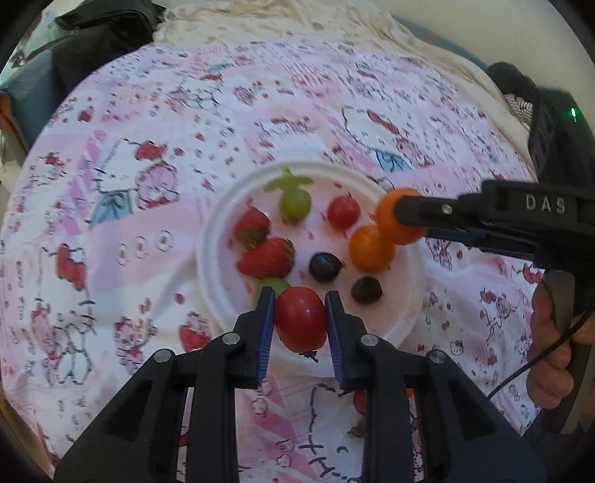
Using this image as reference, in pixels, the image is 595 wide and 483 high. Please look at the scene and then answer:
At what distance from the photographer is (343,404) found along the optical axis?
5.62 inches

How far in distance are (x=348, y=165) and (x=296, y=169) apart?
5.7 cm

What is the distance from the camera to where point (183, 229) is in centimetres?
17.3

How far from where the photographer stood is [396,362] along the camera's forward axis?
62mm

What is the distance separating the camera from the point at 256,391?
0.444 ft

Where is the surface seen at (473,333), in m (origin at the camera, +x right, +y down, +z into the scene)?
(0.180, 0.097, 0.170)

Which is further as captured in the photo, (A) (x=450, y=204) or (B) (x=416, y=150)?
(B) (x=416, y=150)

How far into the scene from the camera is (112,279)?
14.4 cm

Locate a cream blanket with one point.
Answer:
[279, 22]

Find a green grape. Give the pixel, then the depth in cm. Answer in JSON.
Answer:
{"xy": [295, 202], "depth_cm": 20.2}

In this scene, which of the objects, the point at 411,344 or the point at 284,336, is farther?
the point at 411,344

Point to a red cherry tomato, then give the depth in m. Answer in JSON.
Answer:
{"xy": [300, 319], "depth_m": 0.106}

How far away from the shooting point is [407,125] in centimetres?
31.8

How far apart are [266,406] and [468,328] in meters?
0.203

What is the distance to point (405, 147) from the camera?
28.1 centimetres

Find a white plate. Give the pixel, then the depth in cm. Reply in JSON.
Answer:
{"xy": [211, 268], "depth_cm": 16.1}

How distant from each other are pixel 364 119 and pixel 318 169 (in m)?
0.148

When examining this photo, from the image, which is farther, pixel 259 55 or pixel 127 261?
pixel 259 55

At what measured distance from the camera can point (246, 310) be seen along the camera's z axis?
16.4 cm

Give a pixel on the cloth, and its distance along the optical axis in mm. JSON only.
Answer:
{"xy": [148, 148], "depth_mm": 210}

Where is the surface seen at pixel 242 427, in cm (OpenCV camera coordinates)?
(-4.0, 13.4, 11.8)

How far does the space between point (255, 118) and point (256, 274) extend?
0.214 metres
